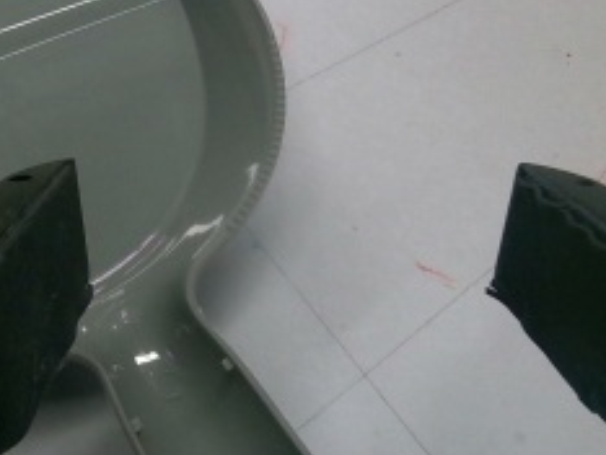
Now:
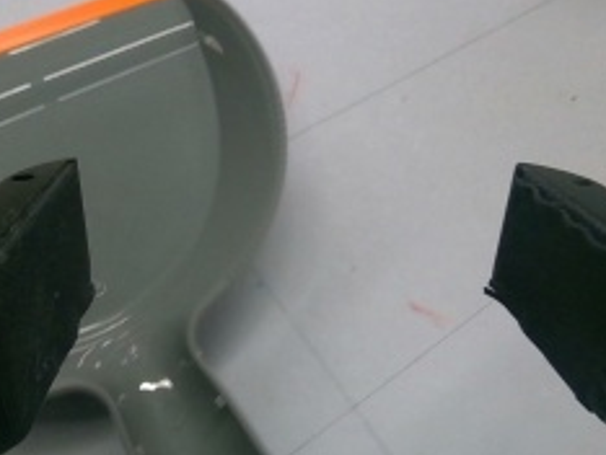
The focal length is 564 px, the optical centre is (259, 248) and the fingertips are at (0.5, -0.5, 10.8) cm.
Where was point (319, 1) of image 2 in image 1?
out of view
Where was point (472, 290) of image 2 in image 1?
[480, 251]
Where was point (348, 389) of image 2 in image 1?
[357, 355]
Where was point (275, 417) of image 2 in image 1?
[281, 388]
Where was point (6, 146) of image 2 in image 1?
out of view
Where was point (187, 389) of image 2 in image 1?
[187, 356]
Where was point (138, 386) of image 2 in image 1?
[132, 357]
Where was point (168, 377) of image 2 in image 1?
[164, 345]
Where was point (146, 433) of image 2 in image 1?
[143, 405]
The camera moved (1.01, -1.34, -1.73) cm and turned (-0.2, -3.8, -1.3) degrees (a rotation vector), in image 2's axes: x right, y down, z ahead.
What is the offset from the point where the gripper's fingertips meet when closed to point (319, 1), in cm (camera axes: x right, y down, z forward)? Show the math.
Same point in image 1: out of view, so can't triangulate
Depth ≈ 24.6 cm
Right of the camera ≈ 2.7 cm
Down from the camera ≈ -10.9 cm
From the fingertips = (right, down, depth) − fingertips = (2.7, -10.9, 24.6) − (0.5, -0.5, 10.8) = (2.2, -10.4, 13.8) cm
Would closing now pinch that exact spot? no
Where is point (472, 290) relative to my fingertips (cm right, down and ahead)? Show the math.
Same point in image 1: (480, 251)
Lens distortion: small
Without the rotation = (480, 251) rotated by (0.2, 3.8, 1.3) degrees = (524, 255)
Parallax in x = 524 − 472 = 52 px
Pixels from centre = 524 − 259 = 265 px
Depth = (focal length × move right − pixels from centre × move ahead) / parallax = (564 × 1.01 − 265 × (-1.73)) / 52 = (569.64 − (-458.45)) / 52 = 1028.09 / 52 = 19.8 cm
Right of the camera = (x − centre x) × depth / focal length = (472 − 259) × 19.8 / 564 = 7.5 cm
Down from the camera = (y − centre y) × depth / focal length = (290 − 248) × 19.8 / 564 = 1.5 cm
From the fingertips = (right, down, depth) − fingertips = (7.5, 1.5, 19.8) − (0.5, -0.5, 10.8) = (7.0, 2.0, 9.0) cm
Would closing now pinch that exact spot? no
